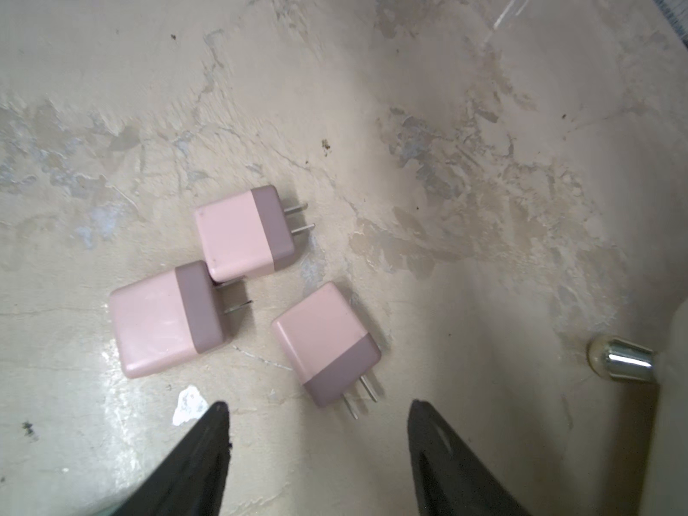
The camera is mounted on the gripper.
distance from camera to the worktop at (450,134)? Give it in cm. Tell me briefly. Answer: The z-distance from the camera to the worktop at (450,134) is 23.2 centimeters.
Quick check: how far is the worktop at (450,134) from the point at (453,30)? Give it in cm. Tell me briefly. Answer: The worktop at (450,134) and the point at (453,30) are 10.7 centimeters apart.
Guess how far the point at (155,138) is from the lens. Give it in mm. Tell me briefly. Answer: The point at (155,138) is at a depth of 177 millimeters.
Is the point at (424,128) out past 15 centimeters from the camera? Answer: Yes.
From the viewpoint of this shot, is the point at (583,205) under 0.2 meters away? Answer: No.
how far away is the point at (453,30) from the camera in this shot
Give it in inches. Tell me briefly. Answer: Relative to the camera, the point at (453,30) sits at a depth of 10.5 inches.
